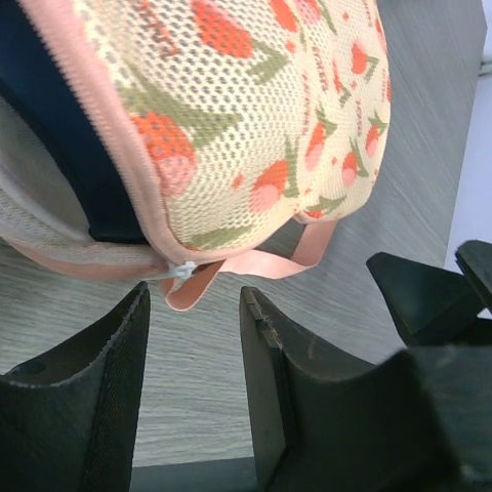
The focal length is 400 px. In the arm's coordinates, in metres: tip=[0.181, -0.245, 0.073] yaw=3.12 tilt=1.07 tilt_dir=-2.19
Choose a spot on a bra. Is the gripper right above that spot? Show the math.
Bra: pixel (33, 92)
Going straight down, the gripper lands at: (103, 280)
Offset right in the image: about -0.061 m
Offset up in the image: about 0.060 m
Image right, in the arm's axes = (cos(yaw), sin(yaw)) = (cos(3.12), sin(3.12)) = (-1.000, 0.022)
Image up, in the arm's axes = (-sin(yaw), cos(yaw)) = (-0.022, -1.000)
Move = offset right * image right + offset up * image up = -0.061 * (-1.000, 0.022) + 0.060 * (-0.022, -1.000) = (0.060, -0.061) m
Target = tip + move = (0.181, -0.245) + (0.060, -0.061) = (0.241, -0.306) m
Distance to move = sqrt(0.060^2 + (-0.061)^2) = 0.086 m
Lined up (within 0.02 m)? 0.086 >= 0.02, so no
